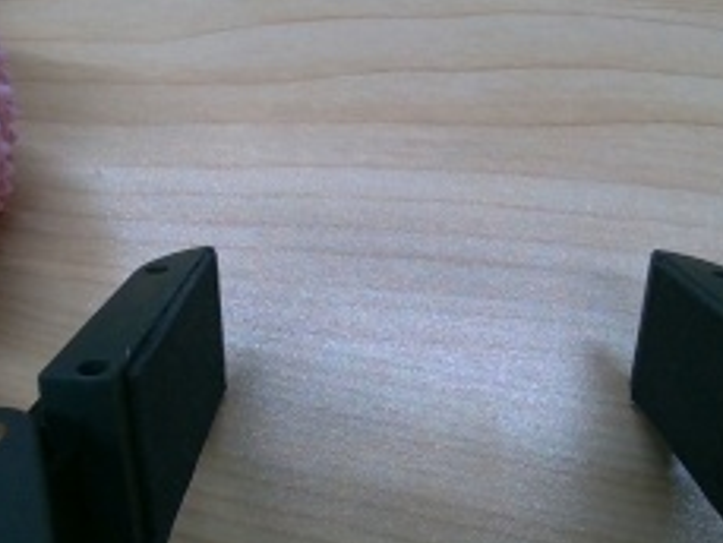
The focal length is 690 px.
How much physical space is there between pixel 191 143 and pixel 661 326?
86mm

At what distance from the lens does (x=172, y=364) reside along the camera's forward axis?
7.3cm

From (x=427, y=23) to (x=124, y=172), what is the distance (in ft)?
0.22

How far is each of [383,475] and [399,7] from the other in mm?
96

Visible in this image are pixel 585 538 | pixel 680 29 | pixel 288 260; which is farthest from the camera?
pixel 680 29

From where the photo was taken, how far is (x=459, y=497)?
0.315ft

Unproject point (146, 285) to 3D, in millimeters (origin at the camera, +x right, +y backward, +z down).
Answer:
(-25, -80, 2)

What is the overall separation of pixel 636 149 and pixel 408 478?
7.3cm

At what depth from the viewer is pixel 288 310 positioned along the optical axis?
0.361ft

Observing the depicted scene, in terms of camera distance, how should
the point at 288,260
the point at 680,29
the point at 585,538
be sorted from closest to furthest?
the point at 585,538 < the point at 288,260 < the point at 680,29

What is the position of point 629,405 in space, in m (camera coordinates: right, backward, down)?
(0.040, -0.102, 0.020)

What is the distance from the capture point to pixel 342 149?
0.412 ft

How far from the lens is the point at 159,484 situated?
69 millimetres

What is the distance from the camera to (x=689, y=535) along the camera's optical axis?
0.09 m

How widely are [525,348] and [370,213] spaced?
0.04m

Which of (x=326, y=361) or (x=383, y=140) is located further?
(x=383, y=140)

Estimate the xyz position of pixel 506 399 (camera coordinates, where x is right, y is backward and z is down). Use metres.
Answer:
(0.022, -0.102, 0.019)

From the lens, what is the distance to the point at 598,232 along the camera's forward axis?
0.12 m

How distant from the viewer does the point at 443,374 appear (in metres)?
0.10

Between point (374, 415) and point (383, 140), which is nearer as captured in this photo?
point (374, 415)

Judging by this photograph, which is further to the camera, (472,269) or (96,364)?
(472,269)

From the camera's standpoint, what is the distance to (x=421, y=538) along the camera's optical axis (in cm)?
9.4

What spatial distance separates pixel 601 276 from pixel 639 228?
0.01m
